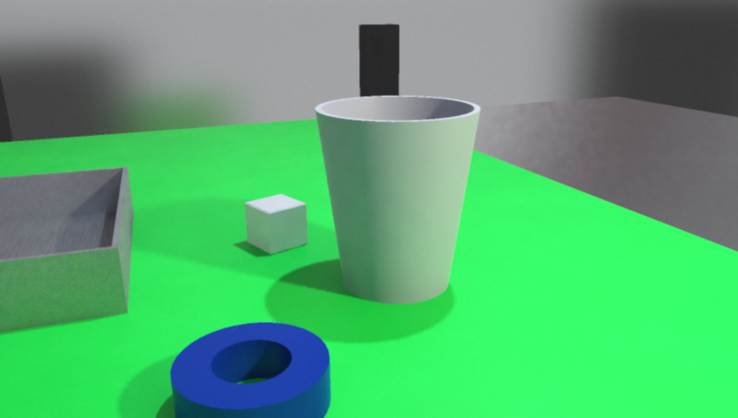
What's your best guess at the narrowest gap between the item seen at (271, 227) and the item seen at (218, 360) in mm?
about 124 mm
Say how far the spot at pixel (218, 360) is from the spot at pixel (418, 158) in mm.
about 130 mm
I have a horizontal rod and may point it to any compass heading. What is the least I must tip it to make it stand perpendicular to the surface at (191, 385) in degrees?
about 90°
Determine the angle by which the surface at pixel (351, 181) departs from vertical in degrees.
about 7°
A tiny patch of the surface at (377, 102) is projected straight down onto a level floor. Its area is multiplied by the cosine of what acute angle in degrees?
about 82°
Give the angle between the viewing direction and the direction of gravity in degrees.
about 72°
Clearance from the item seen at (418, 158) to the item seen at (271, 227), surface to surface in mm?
about 46 mm
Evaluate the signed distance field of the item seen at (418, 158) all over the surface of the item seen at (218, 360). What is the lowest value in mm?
about 67 mm
